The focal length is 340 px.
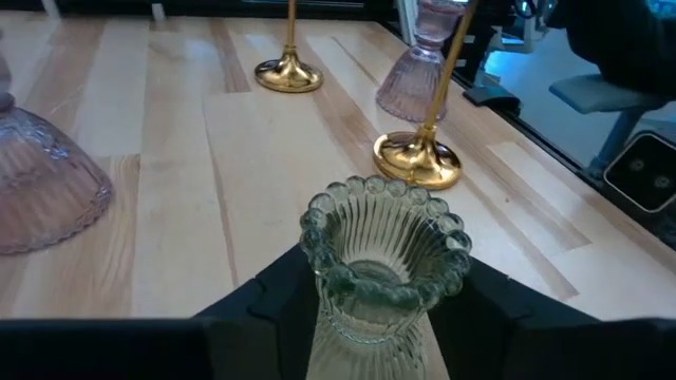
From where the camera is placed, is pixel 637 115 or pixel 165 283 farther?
pixel 637 115

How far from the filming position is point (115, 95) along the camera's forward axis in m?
0.282

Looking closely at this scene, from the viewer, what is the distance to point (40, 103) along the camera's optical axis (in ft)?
0.849

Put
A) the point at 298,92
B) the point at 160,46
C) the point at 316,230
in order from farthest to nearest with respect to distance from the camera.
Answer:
the point at 160,46 → the point at 298,92 → the point at 316,230

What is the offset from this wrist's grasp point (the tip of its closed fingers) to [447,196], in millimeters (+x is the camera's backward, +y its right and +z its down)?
(-129, 64, -16)

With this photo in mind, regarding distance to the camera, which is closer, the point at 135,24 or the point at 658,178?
the point at 658,178

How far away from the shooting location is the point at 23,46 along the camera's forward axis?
1.067ft

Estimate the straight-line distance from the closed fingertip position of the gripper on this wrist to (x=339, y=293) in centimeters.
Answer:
4.1

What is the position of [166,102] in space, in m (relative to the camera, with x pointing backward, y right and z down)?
(-0.283, -0.145, -0.075)

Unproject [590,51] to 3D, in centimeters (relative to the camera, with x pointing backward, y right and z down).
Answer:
(-63.0, 46.7, -26.5)

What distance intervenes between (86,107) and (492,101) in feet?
1.225

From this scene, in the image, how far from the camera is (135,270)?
165 mm

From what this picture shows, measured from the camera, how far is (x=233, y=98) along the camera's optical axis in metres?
0.303

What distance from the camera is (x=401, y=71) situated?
0.307 metres

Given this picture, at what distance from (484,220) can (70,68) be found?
37.4 cm

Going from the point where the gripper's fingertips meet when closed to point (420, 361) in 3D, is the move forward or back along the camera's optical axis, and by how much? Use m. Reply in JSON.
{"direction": "forward", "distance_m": 0.036}

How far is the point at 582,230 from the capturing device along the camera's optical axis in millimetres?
232

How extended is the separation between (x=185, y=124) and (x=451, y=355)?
0.826 feet

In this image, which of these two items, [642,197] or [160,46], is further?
[160,46]

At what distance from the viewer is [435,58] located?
295mm

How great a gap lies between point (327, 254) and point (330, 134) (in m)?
0.215

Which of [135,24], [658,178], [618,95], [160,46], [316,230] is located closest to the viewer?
[316,230]

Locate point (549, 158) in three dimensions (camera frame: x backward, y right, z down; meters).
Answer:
(-0.297, 0.183, -0.030)

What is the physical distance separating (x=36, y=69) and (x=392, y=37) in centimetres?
41.4

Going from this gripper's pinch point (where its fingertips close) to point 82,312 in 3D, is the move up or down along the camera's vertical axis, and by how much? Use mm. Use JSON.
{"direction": "down", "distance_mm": 33}

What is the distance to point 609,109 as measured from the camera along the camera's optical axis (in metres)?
0.624

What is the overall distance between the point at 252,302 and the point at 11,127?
16.7 centimetres
